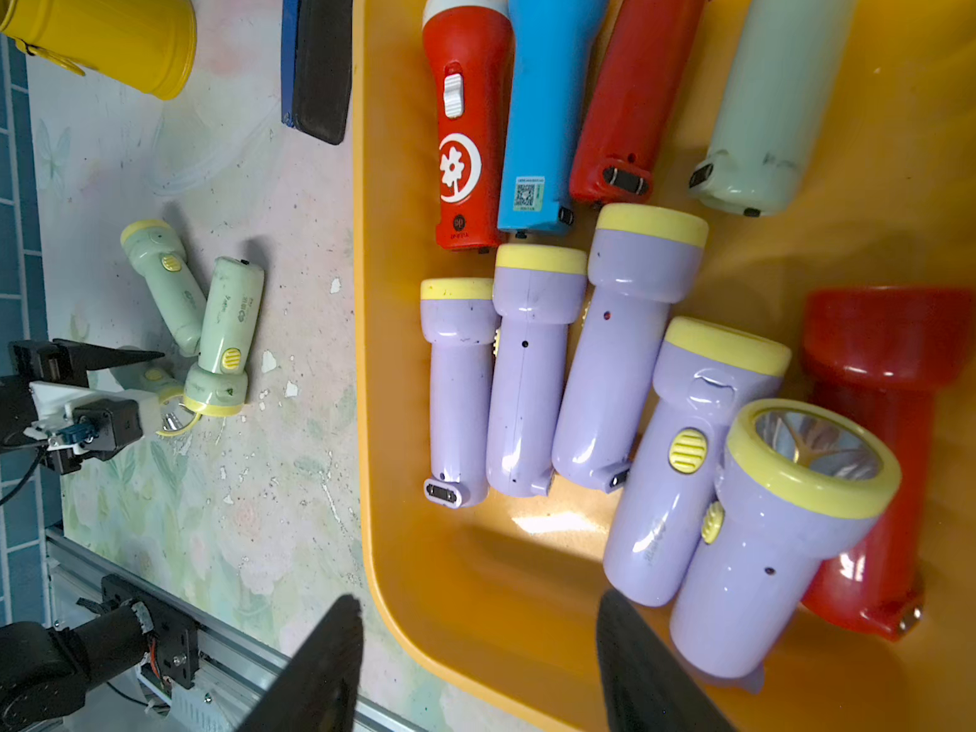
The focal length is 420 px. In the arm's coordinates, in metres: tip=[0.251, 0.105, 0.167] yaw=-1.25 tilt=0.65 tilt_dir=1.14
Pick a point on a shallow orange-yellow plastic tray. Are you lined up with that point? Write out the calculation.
Shallow orange-yellow plastic tray: at (934, 190)
Going straight down, the gripper lands at: (595, 475)
Gap right in the picture ≈ 0.121 m
Gap up in the picture ≈ 0.114 m
Picture right, in the arm's axes = (cos(yaw), sin(yaw)) = (cos(-1.25), sin(-1.25)) = (0.315, -0.949)
Picture up, in the arm's axes = (-sin(yaw), cos(yaw)) = (0.949, 0.315)
Move = gap right × picture right + gap up × picture up = 0.121 × (0.315, -0.949) + 0.114 × (0.949, 0.315) = (0.146, -0.079) m
Goal = tip + move = (0.251, 0.105) + (0.146, -0.079) = (0.397, 0.026) m
Distance to move = √(0.146² + (-0.079)²) = 0.166 m
Lined up (within 0.02 m)? 0.166 ≥ 0.02, so no
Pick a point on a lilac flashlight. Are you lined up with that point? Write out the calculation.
Lilac flashlight: at (645, 258)
Going straight down, the gripper lands at: (595, 475)
Gap right in the picture ≈ 0.022 m
Gap up in the picture ≈ 0.090 m
Picture right, in the arm's axes = (cos(yaw), sin(yaw)) = (cos(-1.25), sin(-1.25)) = (0.315, -0.949)
Picture up, in the arm's axes = (-sin(yaw), cos(yaw)) = (0.949, 0.315)
Move = gap right × picture right + gap up × picture up = 0.022 × (0.315, -0.949) + 0.090 × (0.949, 0.315) = (0.092, 0.007) m
Goal = tip + move = (0.251, 0.105) + (0.092, 0.007) = (0.343, 0.112) m
Distance to move = √(0.092² + 0.007²) = 0.092 m
Lined up (within 0.02 m)? 0.092 ≥ 0.02, so no
